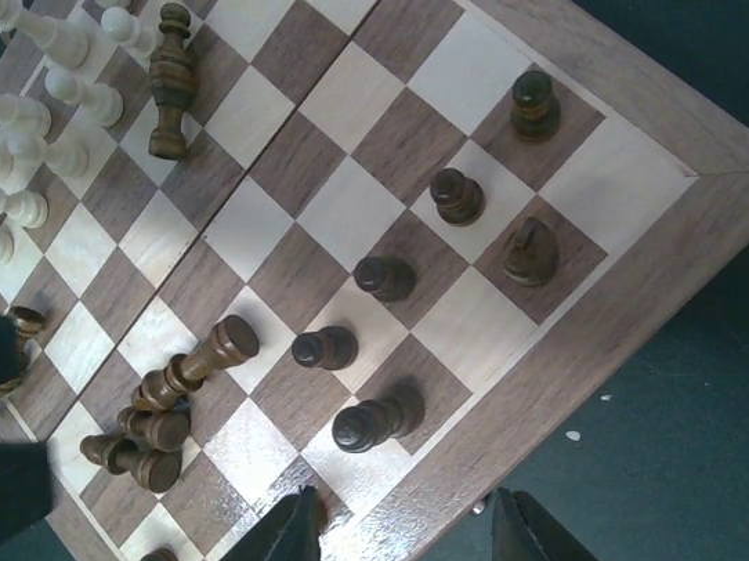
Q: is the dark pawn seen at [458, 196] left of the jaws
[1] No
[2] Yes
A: [1] No
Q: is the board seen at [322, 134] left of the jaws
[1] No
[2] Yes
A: [2] Yes
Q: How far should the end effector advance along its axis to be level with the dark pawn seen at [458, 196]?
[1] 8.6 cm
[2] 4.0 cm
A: [1] 8.6 cm
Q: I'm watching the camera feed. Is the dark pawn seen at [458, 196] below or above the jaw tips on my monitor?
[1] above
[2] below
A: [1] above
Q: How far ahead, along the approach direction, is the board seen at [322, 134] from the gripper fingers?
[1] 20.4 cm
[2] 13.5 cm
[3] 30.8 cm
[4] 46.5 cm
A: [2] 13.5 cm
